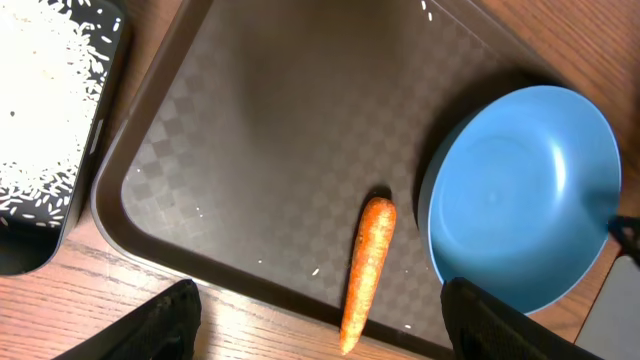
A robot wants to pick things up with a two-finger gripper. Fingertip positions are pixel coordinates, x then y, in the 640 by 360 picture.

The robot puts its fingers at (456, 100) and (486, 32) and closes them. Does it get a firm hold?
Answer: No

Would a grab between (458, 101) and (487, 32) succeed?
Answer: No

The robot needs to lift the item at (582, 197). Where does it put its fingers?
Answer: [[528, 145], [548, 83]]

